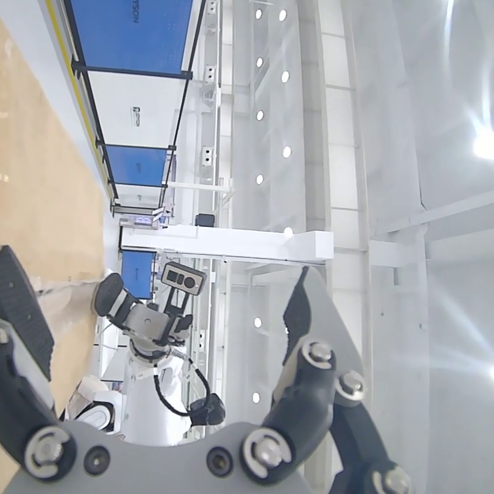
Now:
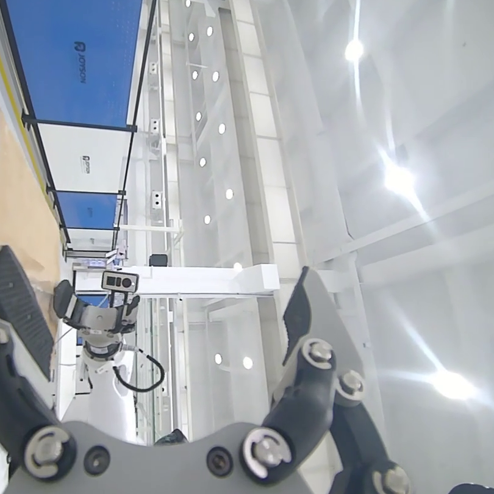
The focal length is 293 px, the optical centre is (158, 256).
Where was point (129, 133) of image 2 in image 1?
[183, 81]
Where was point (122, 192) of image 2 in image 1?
[172, 147]
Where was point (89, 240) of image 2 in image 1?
[137, 196]
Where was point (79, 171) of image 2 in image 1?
[129, 124]
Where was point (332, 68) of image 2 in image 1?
[422, 8]
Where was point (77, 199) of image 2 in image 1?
[126, 154]
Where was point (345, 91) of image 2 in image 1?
[435, 36]
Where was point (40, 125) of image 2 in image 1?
[90, 73]
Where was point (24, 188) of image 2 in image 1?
[48, 149]
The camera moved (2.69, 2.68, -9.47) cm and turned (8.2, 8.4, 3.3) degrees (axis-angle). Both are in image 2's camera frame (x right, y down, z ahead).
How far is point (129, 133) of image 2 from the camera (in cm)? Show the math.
Match in image 1: (183, 81)
Lens distortion: small
Corrected for the turn = (183, 81) rotated by (-8.2, -8.4, -3.3) degrees = (131, 134)
Parallax in x = 131 - 129 = 2 px, too small to triangulate
Depth: about 334.3 cm
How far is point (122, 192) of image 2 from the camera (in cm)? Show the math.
Match in image 1: (172, 147)
Lens distortion: small
Corrected for the turn = (172, 147) rotated by (-8.2, -8.4, -3.3) degrees = (124, 193)
Parallax in x = 124 - 122 = 2 px, too small to triangulate
Depth: about 453.5 cm
